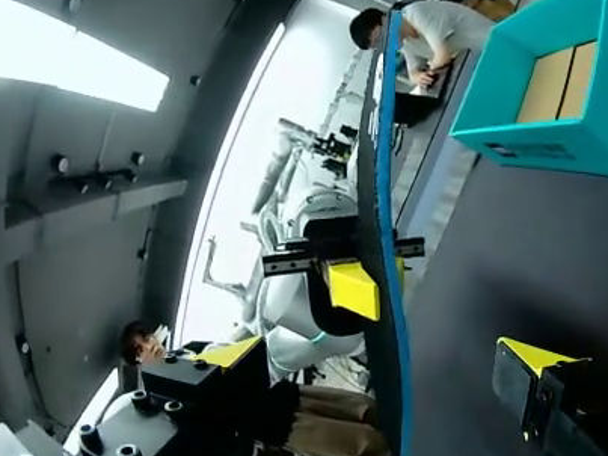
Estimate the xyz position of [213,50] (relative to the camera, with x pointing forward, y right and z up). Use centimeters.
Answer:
(425.7, -156.0, 267.8)

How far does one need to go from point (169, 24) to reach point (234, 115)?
5.908ft

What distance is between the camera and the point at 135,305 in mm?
5042

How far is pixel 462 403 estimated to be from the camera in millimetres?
439

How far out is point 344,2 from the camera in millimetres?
3979

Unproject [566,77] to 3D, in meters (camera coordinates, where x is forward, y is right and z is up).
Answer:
(0.399, 0.479, 0.300)

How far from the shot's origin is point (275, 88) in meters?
4.432

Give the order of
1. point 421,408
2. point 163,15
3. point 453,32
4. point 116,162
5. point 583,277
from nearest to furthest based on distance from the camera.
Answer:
1. point 583,277
2. point 421,408
3. point 453,32
4. point 163,15
5. point 116,162

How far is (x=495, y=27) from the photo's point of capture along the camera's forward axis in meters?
0.499

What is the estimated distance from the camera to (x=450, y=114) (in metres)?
1.081

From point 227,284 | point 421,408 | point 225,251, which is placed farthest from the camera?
point 225,251

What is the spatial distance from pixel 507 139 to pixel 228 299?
5147 millimetres

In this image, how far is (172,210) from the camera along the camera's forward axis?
16.125 feet

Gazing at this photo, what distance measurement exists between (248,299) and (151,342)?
686mm

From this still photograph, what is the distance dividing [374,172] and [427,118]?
51.84 inches

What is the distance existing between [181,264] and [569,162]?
5404 millimetres

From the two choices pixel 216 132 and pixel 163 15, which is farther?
pixel 216 132

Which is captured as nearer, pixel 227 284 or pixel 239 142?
pixel 227 284

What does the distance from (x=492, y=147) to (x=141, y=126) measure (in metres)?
4.073

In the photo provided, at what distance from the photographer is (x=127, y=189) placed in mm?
3169

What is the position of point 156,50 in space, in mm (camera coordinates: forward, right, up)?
(3023, -1872, 2001)

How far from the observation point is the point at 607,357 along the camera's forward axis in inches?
8.23

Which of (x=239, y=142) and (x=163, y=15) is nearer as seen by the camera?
(x=163, y=15)
